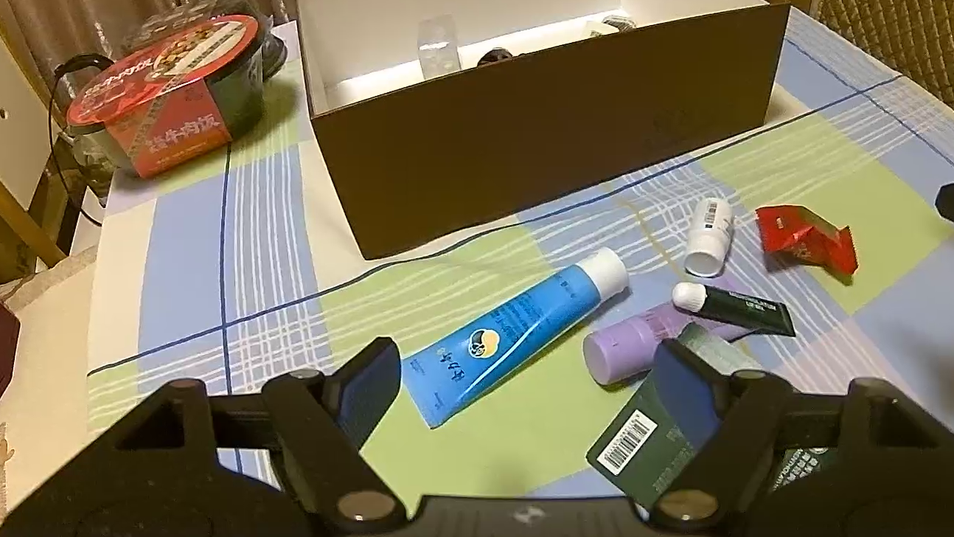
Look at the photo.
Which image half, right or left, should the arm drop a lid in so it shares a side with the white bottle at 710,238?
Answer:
right
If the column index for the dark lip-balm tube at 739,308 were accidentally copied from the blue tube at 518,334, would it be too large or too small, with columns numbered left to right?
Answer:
too small
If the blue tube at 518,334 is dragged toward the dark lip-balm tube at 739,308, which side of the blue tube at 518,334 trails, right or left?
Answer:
left
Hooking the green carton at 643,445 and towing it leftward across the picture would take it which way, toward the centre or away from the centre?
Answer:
toward the centre
